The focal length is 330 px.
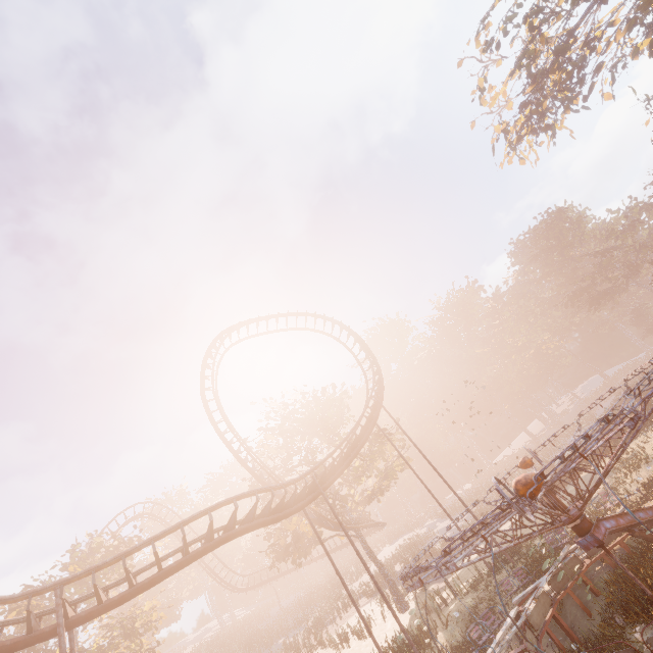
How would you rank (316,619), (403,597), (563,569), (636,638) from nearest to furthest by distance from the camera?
(636,638) < (563,569) < (403,597) < (316,619)

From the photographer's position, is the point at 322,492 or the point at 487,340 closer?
the point at 322,492

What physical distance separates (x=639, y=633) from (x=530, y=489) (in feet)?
20.4

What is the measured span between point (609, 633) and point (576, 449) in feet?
23.2

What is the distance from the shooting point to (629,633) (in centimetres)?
818

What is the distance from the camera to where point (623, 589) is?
909 centimetres

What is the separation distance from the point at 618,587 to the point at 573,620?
2866 mm

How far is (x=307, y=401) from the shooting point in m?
33.5

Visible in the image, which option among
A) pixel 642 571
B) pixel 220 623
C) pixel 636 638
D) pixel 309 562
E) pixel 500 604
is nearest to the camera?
pixel 636 638

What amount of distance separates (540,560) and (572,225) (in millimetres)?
57427

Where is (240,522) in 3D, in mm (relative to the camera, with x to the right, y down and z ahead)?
(-3959, 9019, 14992)

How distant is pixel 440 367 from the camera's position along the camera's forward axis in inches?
2672

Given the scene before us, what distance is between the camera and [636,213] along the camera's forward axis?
4991 cm

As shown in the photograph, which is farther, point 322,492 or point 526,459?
point 322,492

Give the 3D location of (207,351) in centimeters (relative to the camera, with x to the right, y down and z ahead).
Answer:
(-919, 193, 2523)

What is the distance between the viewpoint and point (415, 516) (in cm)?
5569

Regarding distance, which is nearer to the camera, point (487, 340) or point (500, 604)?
point (500, 604)

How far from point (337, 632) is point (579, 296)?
181 feet

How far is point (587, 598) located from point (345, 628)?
2660cm

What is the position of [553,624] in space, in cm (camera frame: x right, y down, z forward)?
(831, 1092, 1195)

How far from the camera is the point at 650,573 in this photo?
8.97 meters

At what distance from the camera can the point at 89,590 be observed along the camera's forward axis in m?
24.3

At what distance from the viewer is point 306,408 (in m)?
33.9
